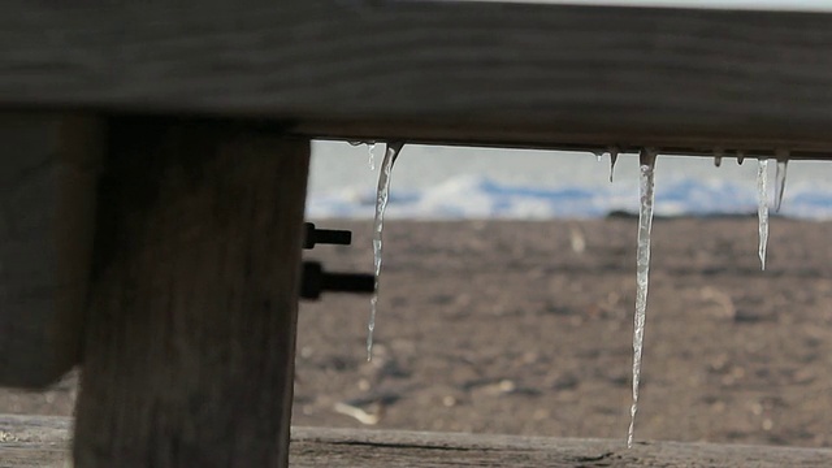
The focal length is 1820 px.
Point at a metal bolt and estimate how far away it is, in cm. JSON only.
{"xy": [333, 281], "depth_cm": 79.5}
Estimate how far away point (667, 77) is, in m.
0.522
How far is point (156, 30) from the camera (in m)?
0.527
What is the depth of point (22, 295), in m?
0.552
